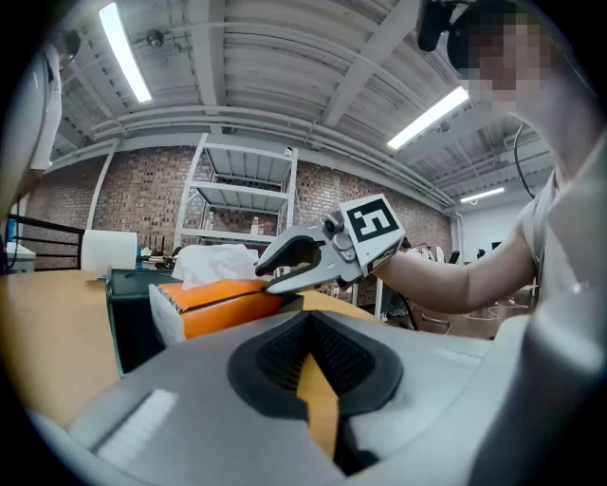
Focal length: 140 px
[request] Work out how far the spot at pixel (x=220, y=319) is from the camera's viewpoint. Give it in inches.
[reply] about 3.5 in
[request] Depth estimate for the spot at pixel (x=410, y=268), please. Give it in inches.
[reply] about 8.3 in
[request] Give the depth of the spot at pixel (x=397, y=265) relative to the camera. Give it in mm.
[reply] about 214 mm
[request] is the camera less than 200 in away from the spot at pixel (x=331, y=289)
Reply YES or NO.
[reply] YES
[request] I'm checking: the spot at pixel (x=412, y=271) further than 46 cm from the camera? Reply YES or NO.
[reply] NO
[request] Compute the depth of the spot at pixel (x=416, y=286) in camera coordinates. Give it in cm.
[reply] about 20.4 cm
